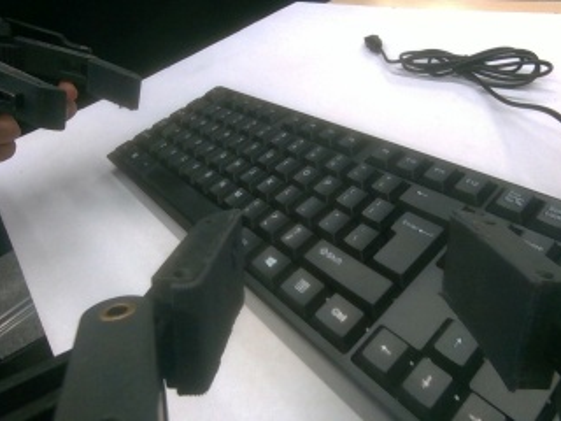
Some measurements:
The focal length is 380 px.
the point at 509,330 camera depth ... 69 millimetres
more remote of the point at 314,299 and the point at 135,88 ... the point at 135,88
the point at 267,23 depth ... 576 millimetres
sensor-to-point at 200,402 distance ... 170 millimetres
the point at 4,185 depth estimate ... 389 millimetres
distance camera to the point at 56,265 ... 274 millimetres
Euclidean distance the point at 56,265 to the point at 509,330 ... 284 millimetres
distance from the point at 200,402 to the point at 314,299 ... 67 millimetres
